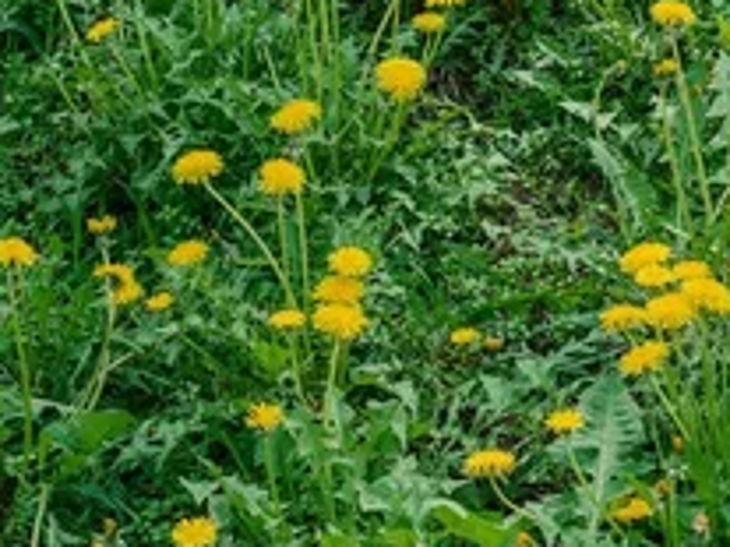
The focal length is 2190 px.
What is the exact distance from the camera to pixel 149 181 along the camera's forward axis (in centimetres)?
373

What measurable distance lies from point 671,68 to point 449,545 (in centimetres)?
104

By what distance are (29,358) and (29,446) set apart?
210mm

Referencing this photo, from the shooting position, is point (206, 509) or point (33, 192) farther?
point (33, 192)

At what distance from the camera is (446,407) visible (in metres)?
3.38

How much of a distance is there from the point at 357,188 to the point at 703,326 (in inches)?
32.6

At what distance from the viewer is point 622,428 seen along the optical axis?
3093mm

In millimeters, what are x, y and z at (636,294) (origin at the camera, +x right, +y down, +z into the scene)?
(427, 33, 3422)

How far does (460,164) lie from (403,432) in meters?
0.76

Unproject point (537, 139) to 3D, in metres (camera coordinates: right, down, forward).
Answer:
(0.30, -0.24, 3.85)

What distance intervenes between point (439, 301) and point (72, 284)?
2.04 ft

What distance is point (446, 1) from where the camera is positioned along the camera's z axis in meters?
3.92

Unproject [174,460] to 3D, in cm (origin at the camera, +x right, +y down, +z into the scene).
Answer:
(-28, 28, 333)

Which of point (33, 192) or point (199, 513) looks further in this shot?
point (33, 192)

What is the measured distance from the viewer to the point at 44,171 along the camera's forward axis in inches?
154

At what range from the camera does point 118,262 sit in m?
3.70

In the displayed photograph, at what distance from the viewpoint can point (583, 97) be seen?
390 cm

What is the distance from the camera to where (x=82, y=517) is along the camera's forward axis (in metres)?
3.28

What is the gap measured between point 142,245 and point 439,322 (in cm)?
59

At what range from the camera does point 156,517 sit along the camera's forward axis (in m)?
3.26
